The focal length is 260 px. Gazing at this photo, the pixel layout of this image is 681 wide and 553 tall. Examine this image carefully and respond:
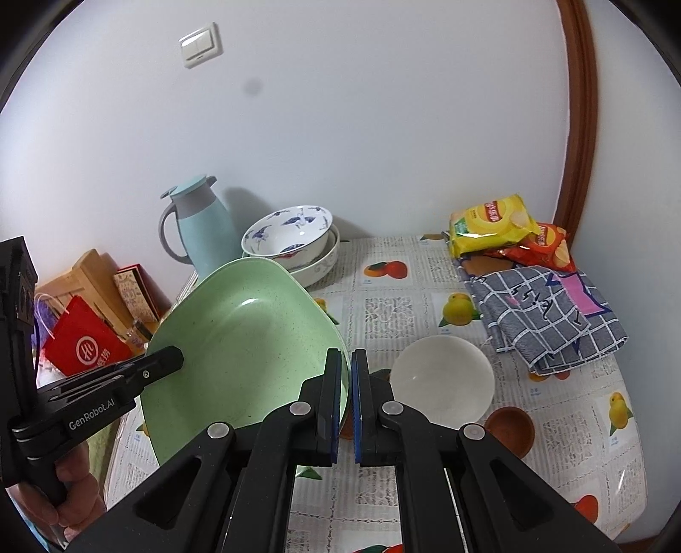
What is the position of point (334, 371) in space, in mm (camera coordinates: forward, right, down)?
(98, -4, 32)

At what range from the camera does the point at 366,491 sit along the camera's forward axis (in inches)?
9.11

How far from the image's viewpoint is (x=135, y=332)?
2.037 feet

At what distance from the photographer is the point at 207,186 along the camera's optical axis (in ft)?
1.414

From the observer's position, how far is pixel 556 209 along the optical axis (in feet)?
1.640

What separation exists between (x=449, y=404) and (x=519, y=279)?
0.772ft

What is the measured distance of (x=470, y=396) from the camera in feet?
0.898

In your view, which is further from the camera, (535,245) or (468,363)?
(535,245)

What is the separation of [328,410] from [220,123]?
57.5 cm

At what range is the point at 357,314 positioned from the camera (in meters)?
0.423

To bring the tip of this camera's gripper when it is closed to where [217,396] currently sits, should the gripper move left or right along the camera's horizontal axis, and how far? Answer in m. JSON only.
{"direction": "left", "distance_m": 0.093}

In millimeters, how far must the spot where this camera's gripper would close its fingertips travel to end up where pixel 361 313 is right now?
295

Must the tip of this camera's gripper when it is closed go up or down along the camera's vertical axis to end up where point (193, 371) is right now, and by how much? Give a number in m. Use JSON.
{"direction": "down", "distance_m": 0.025}

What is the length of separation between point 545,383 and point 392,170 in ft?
1.558

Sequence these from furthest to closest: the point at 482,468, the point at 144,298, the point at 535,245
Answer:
the point at 144,298 → the point at 535,245 → the point at 482,468

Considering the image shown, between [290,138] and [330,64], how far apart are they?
17.3 centimetres

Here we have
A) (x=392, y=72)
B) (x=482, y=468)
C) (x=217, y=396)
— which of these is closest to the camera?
(x=482, y=468)

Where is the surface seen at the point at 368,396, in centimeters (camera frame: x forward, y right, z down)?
(8.3, 0.8, 3.5)

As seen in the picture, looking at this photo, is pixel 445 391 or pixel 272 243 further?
pixel 272 243

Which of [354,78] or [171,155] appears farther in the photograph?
[171,155]

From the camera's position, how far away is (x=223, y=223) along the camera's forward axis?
47.4 cm

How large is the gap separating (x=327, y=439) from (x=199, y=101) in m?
0.617

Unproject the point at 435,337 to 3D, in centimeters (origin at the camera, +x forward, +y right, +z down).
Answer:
(30.2, 10.9, 5.7)

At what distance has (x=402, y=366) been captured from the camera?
11.56 inches

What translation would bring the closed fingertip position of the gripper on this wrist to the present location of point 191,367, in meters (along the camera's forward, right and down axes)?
(0.041, -0.119, 0.023)

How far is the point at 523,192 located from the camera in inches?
19.23
